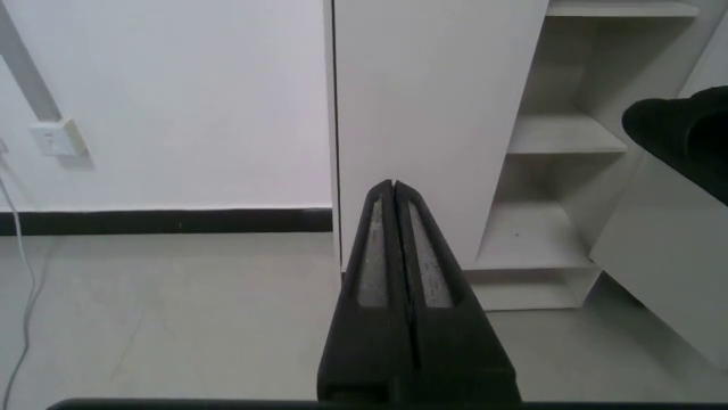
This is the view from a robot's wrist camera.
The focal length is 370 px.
Give me the range from the camera to pixel (607, 236). (in centimeters) -> 51.3 cm.
Between pixel (607, 236) and pixel (230, 137), how far is it, in centimeters? -> 59.9 cm.
Report the depth value at pixel (163, 229). (in centimeters) -> 70.9 cm.
Tell me which of pixel (519, 343) and pixel (27, 223) is more distant from the lens. -> Pixel (27, 223).
